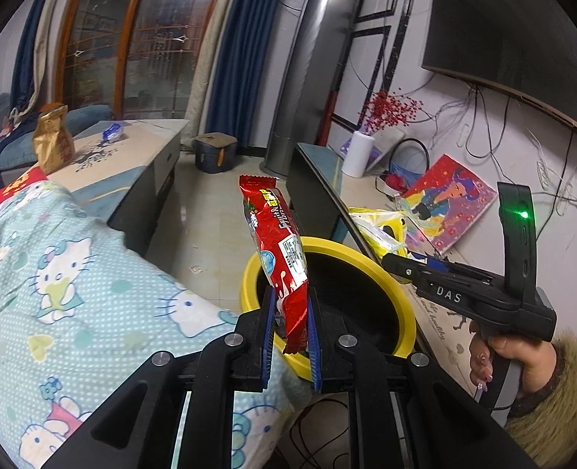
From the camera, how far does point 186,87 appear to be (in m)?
1.769

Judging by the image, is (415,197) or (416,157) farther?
(416,157)

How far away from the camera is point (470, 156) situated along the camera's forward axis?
635mm

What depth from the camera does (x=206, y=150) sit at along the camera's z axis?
1577 mm

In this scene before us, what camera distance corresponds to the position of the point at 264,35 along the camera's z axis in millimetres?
1371

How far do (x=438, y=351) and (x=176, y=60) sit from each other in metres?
2.588

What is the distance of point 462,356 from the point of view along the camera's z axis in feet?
1.166

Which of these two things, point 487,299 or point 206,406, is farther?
point 487,299

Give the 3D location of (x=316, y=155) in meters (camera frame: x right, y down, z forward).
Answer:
(0.137, -0.391, 1.128)

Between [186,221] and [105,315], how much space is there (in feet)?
3.638

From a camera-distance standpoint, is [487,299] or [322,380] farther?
[487,299]

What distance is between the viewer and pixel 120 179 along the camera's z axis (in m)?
0.617

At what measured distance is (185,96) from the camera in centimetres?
181.7

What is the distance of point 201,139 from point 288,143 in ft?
2.167

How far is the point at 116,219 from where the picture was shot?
0.517 meters

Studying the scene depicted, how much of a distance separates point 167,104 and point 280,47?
1.177 m

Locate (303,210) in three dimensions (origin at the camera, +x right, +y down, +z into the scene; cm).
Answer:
(7.0, -11.6, 113.0)

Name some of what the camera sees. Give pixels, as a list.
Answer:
- Hello Kitty blanket (80,276)
